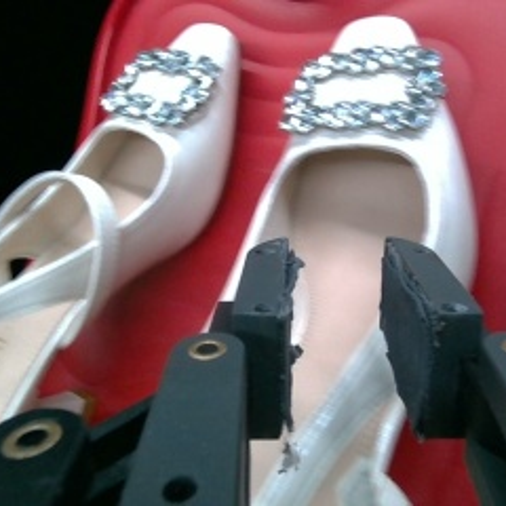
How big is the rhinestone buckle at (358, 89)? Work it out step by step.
Physical span ≈ 5.8 cm
Opposite edges: (291, 91), (445, 88)
Apparent span = √((445 - 291)² + (91 - 88)²) = 154 px
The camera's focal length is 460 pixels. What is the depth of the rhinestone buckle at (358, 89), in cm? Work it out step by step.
Distance from the camera = focal length · physical span / apparent span = 460 · 5.8 / 154 = 17.3 cm
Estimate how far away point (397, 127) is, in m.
0.16
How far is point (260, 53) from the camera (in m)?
0.23
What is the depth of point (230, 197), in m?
0.23
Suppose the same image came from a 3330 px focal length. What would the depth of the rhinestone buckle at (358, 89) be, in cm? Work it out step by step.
Distance from the camera = focal length · physical span / apparent span = 3330 · 5.8 / 154 = 125.4 cm
